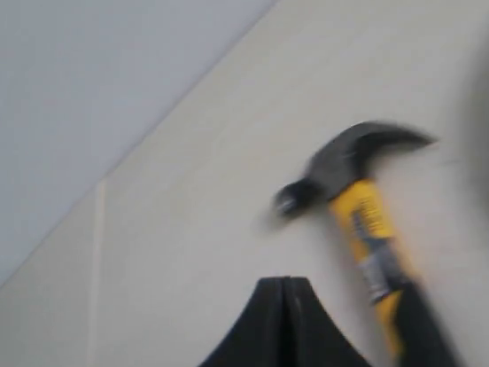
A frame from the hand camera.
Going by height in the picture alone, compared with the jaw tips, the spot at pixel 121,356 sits lower.
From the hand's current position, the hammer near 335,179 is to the right.
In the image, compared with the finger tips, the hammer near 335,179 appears higher.
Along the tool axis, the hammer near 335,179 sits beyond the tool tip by 15.4 cm.
